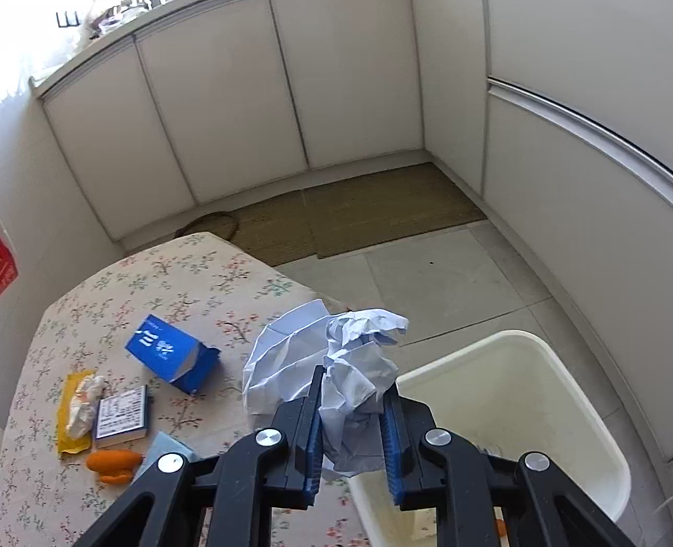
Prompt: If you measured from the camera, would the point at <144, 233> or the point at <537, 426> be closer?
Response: The point at <537, 426>

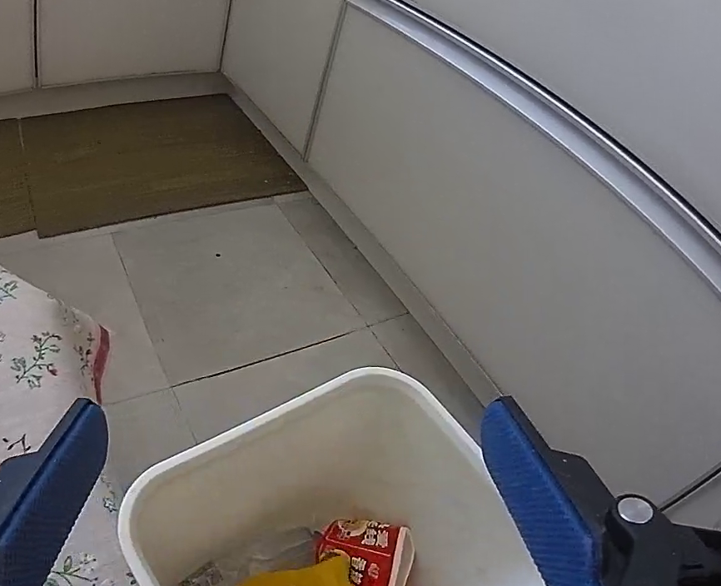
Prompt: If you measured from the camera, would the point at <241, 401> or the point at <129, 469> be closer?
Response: The point at <129, 469>

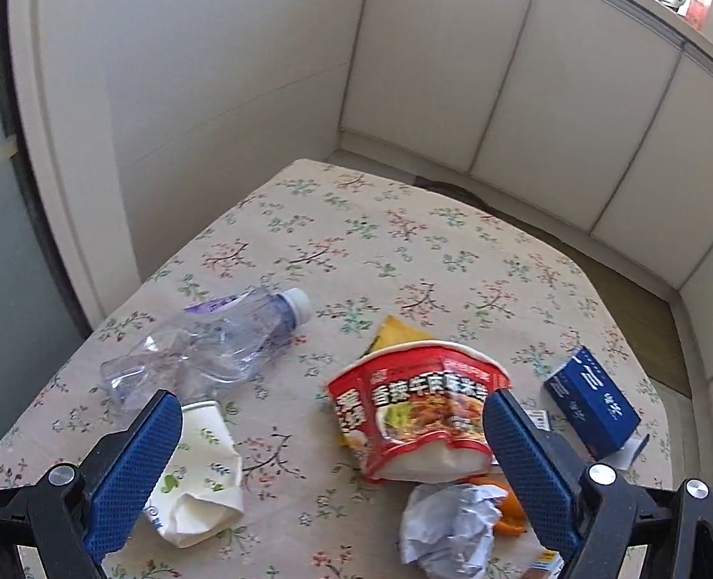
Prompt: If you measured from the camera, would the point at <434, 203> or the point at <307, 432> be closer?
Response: The point at <307, 432>

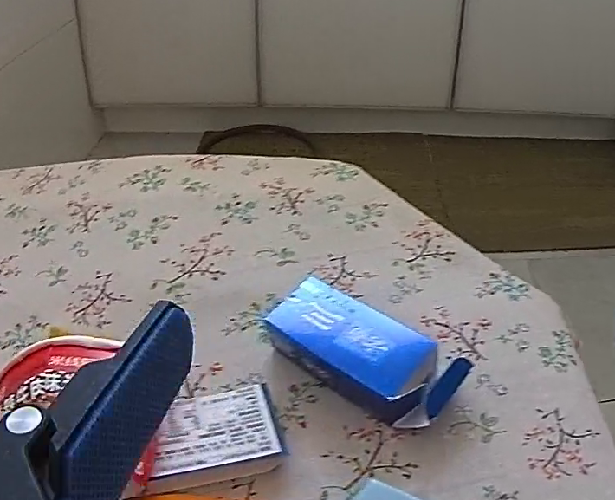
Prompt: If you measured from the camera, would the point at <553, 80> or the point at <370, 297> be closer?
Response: The point at <370, 297>

